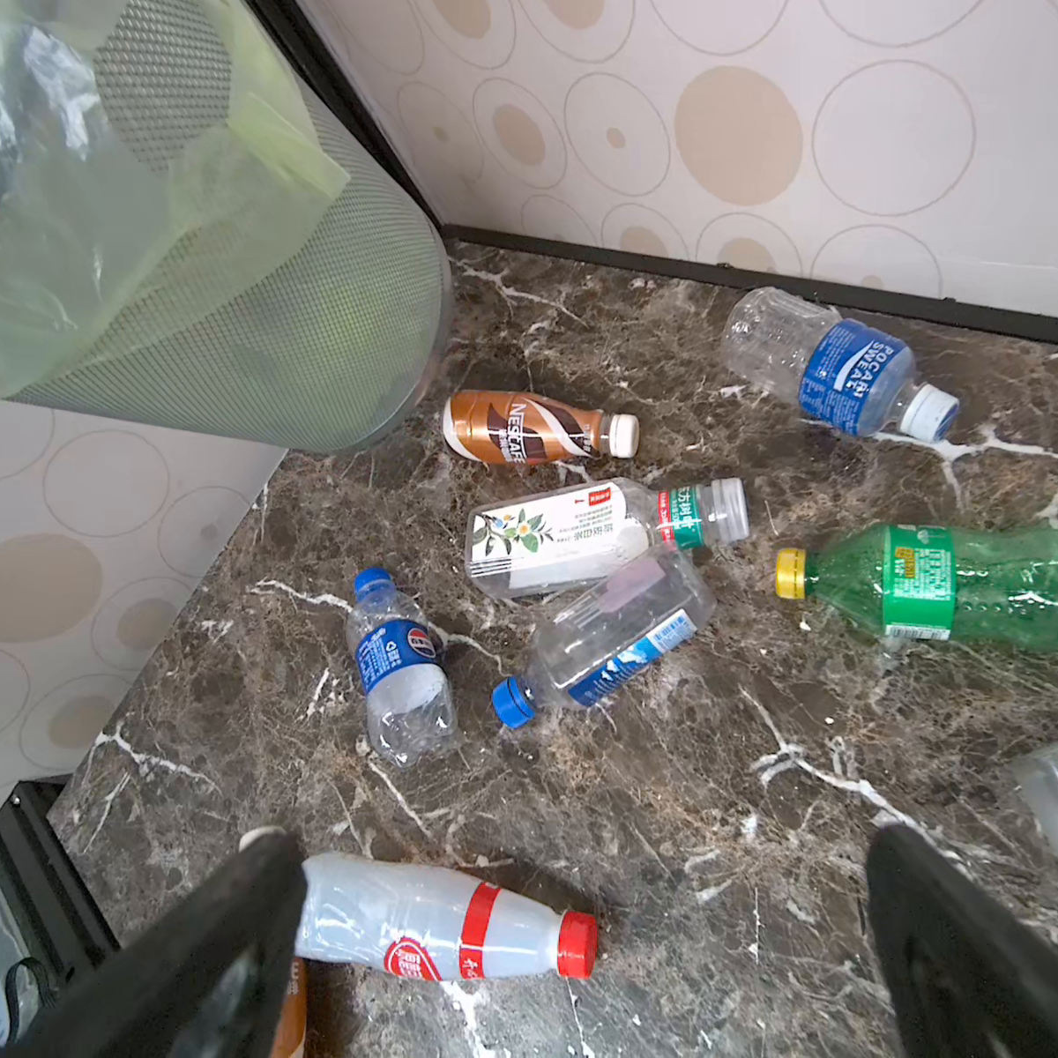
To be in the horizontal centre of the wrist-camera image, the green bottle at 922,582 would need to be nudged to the left.
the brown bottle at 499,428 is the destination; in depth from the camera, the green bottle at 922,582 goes farther
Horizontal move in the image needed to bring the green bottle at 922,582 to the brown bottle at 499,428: left.
